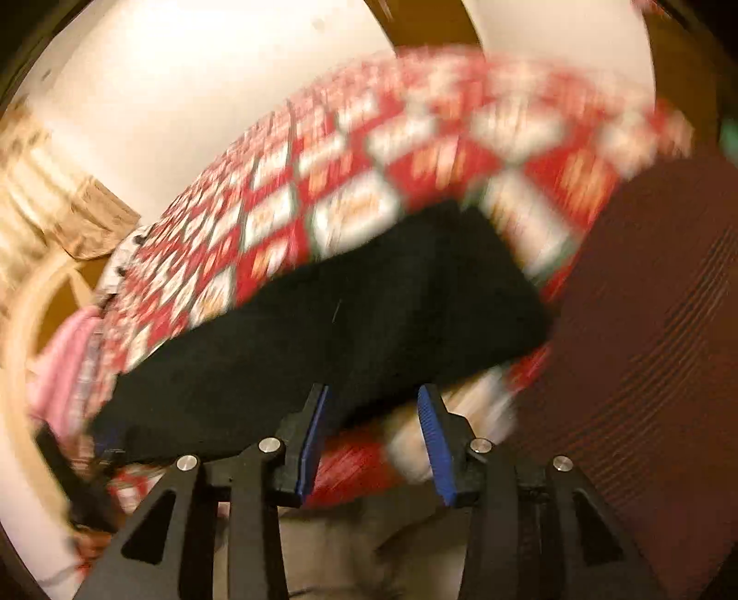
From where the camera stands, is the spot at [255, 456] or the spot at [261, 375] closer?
the spot at [255, 456]

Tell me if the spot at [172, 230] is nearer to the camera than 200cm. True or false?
true

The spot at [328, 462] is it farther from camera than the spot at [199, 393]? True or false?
false

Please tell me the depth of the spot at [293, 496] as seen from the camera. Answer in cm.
6.1cm

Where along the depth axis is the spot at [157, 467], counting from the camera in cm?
24.2cm

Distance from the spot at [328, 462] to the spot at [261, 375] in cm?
8.8cm

